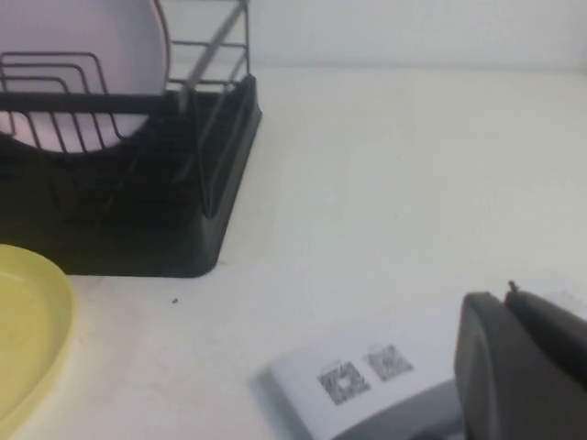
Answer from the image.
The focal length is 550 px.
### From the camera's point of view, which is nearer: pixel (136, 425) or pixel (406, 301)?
The nearer one is pixel (136, 425).

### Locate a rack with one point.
(138, 211)

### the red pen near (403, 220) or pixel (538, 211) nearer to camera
I don't see the red pen anywhere in the frame.

